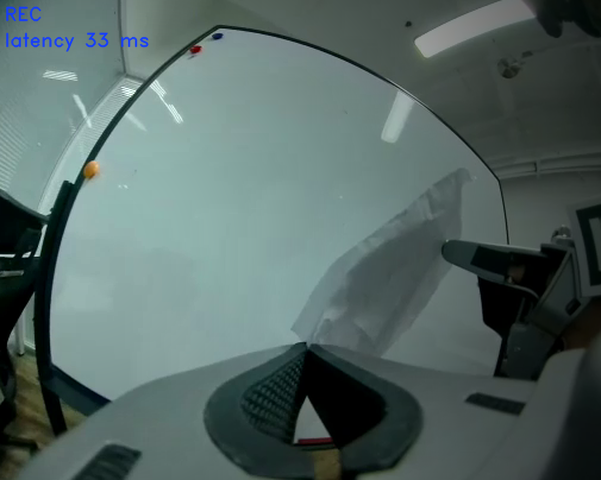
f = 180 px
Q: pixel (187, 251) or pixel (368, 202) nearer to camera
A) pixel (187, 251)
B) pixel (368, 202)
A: A)
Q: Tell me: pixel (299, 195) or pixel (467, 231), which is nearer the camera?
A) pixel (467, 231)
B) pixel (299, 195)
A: B)
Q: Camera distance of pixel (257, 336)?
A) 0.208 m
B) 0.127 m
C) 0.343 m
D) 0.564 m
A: A)
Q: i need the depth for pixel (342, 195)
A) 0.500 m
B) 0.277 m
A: B)
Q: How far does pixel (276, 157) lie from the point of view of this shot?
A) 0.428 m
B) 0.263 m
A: B)
